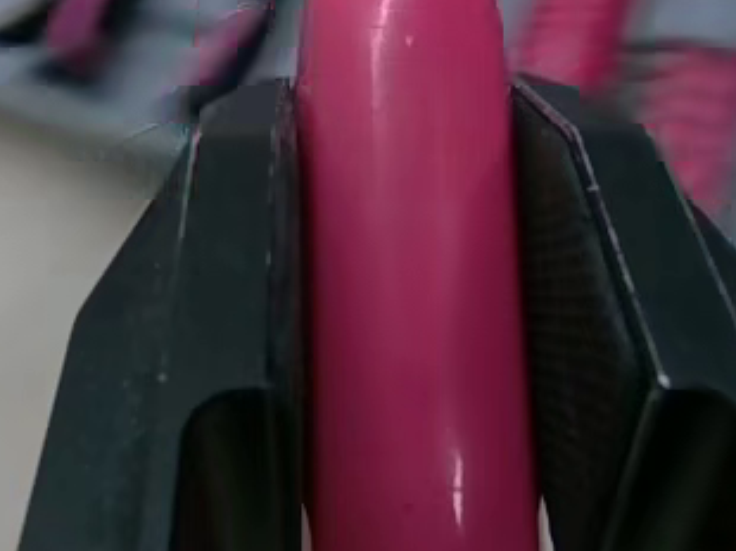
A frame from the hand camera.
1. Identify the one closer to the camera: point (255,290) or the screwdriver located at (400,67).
Point (255,290), it seems.
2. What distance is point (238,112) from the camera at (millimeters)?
Approximately 79 millimeters.
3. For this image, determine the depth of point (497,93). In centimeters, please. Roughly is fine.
I'd estimate 8 centimeters.
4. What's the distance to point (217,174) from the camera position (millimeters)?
Roughly 69 millimeters.
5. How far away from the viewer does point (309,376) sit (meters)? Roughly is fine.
The camera is 0.08 meters from point (309,376).
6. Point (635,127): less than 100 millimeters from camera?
yes
